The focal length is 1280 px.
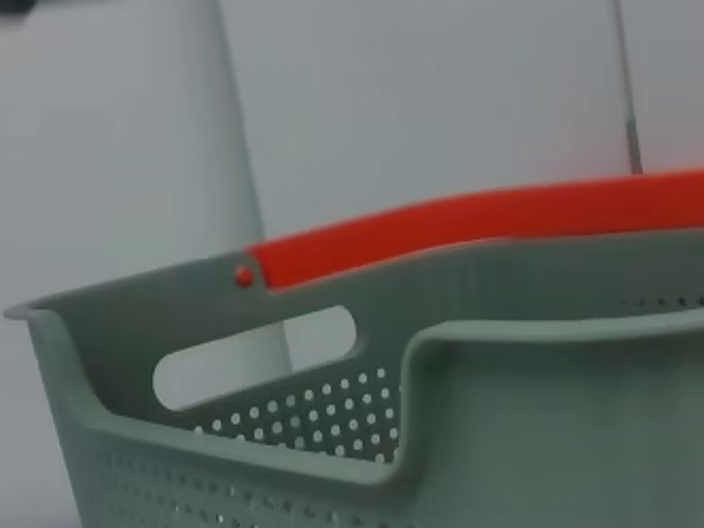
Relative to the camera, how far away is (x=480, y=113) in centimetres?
64.2

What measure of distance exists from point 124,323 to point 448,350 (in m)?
0.29

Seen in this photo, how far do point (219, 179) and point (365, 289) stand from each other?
32.6cm

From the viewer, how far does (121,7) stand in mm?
872

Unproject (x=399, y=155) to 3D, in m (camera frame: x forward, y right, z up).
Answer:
(0.713, 0.026, 0.059)

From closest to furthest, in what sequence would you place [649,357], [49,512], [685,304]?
1. [649,357]
2. [685,304]
3. [49,512]

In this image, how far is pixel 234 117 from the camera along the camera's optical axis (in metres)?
0.92

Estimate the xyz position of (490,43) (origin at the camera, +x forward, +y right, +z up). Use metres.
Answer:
(0.624, 0.066, 0.104)

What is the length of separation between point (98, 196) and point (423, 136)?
0.28m

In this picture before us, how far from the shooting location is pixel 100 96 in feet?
2.85

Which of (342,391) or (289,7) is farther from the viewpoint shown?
(289,7)

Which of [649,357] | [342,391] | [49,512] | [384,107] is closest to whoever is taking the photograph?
[649,357]

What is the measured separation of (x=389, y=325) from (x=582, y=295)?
95 mm

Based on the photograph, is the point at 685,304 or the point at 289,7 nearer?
the point at 685,304

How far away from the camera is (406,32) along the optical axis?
68.1 cm

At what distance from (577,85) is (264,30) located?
290 mm

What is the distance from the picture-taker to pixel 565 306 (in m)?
0.59

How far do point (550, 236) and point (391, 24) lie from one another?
16.5cm

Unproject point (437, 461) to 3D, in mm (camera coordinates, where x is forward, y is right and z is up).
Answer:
(287, 19, -44)

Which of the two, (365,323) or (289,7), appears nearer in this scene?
(365,323)

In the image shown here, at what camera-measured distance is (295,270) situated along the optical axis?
23.45 inches

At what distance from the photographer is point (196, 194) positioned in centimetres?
90.4

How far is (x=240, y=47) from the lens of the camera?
85.2 centimetres
